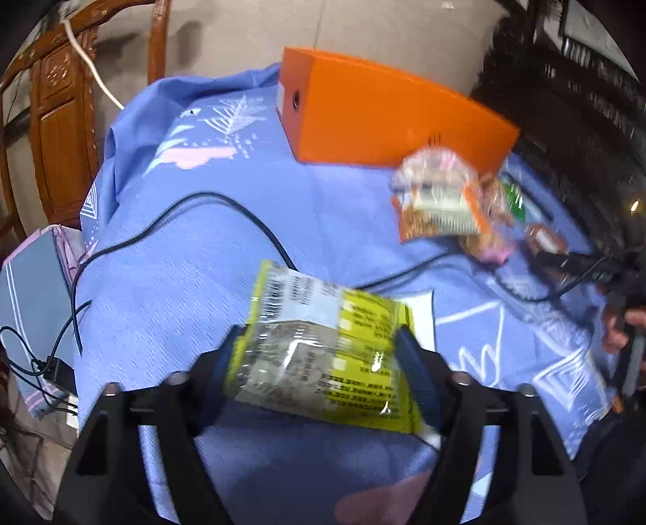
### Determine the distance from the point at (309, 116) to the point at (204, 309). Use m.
~0.186 metres

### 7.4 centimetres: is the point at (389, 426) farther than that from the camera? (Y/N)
Y

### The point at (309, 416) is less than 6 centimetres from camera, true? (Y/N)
N

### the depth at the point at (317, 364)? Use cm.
~10.5 centimetres

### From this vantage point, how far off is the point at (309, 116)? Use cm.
~20.0 centimetres

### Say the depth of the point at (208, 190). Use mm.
~195 millimetres

